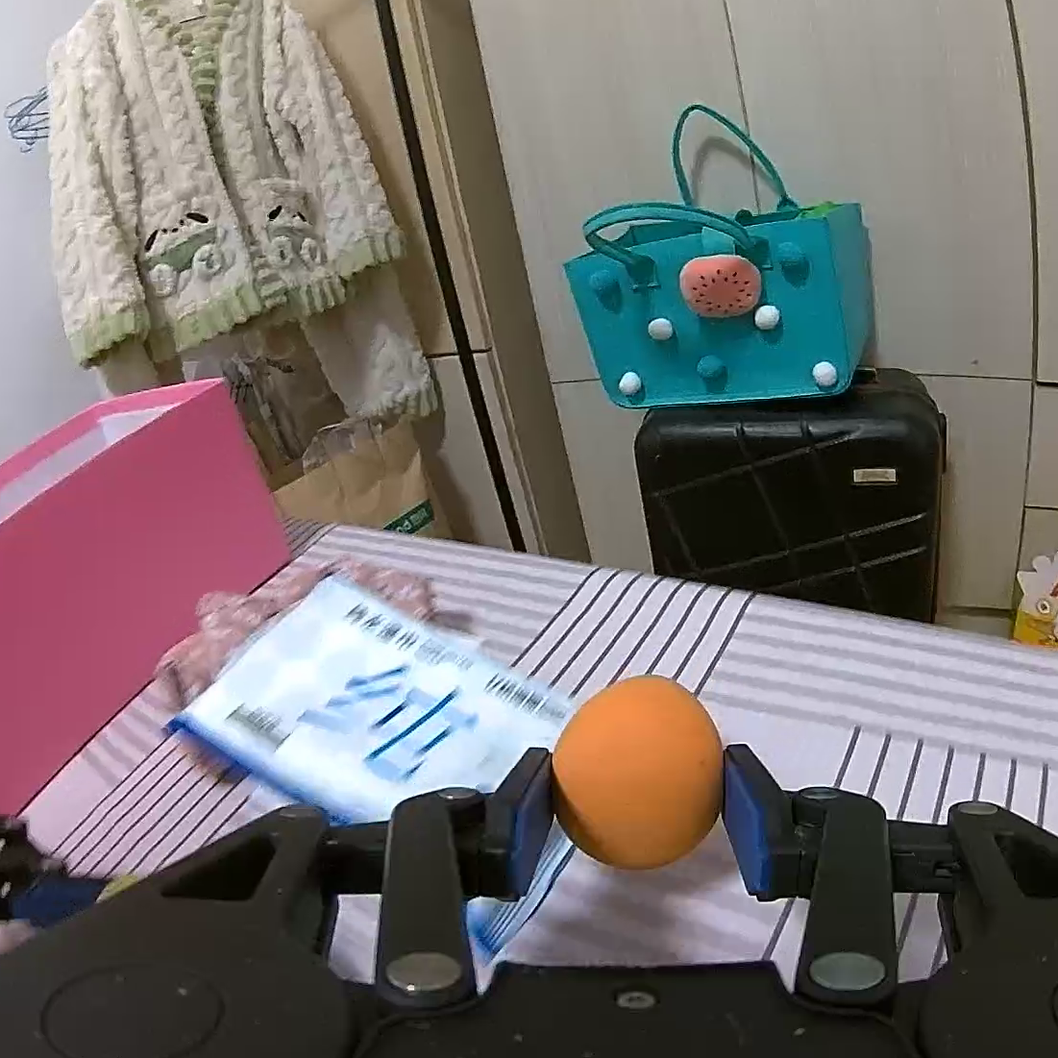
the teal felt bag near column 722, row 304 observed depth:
69.2 cm
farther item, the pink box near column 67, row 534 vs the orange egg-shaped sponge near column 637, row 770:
The pink box
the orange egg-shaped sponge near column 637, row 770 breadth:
3.3 cm
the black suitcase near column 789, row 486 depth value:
77.4 cm
